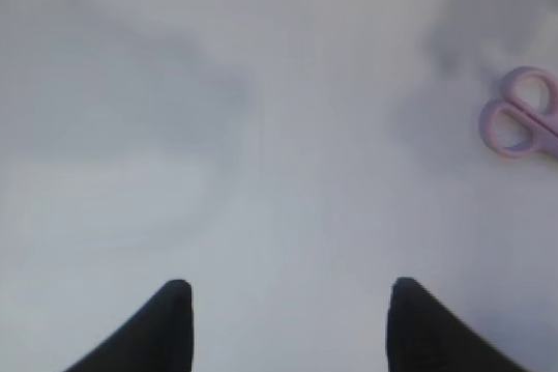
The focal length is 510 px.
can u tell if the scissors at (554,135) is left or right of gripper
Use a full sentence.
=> Compared with the jaws, the scissors at (554,135) is off to the right.
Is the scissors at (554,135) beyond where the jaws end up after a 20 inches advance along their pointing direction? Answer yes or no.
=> No
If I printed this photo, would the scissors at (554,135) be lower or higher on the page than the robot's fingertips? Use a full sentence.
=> In the photo, the scissors at (554,135) appears higher than the robot's fingertips.
